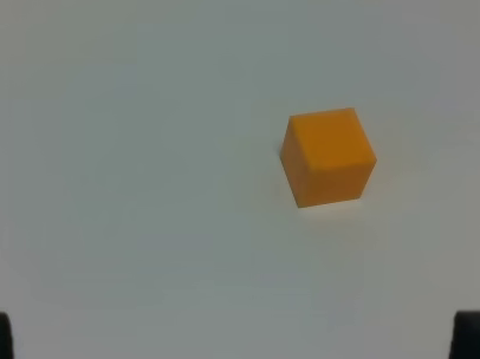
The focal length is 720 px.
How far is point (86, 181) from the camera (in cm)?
34.6
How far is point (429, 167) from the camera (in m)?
0.36
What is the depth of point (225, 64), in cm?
40.6
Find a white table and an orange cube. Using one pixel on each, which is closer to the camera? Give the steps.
White table: at (71, 109), depth ≈ 37.8 cm
Orange cube: at (329, 156), depth ≈ 32.5 cm
Compare the depths: 32.5 < 37.8
Answer: orange cube
